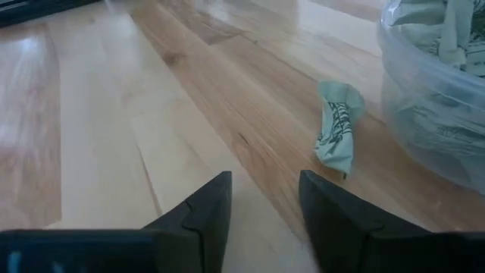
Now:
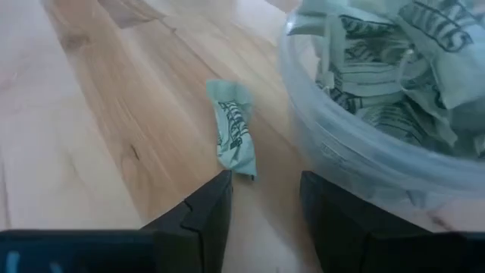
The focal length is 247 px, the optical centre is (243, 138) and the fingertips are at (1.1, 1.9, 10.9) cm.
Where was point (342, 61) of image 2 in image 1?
[467, 39]
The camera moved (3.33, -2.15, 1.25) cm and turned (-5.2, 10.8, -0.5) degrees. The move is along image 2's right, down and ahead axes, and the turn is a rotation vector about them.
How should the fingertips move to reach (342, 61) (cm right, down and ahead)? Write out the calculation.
Same point in image 1: (467, 39)
Lens distortion: small
Corrected for the turn = (467, 39) rotated by (5.2, -10.8, 0.5) degrees = (401, 29)
Shift in x = 401 - 342 = 59 px
Pixels from centre = 401 - 243 = 158 px
Depth = (focal length × move right - pixels from centre × move ahead) / shift = (247 × 3.33 - 158 × 1.25) / 59 = (822.51 - 197.5) / 59 = 625.01 / 59 = 10.6 cm
Right of the camera = (x - centre x) × depth / focal length = (342 - 243) × 10.6 / 247 = 4.2 cm
Down from the camera = (y - centre y) × depth / focal length = (61 - 138) × 10.6 / 247 = -3.3 cm
From the fingertips = (right, down, depth) - fingertips = (4.2, -3.3, 10.6) - (1.1, 1.9, 10.9) = (3.1, -5.2, -0.3) cm
Between the fingers? no
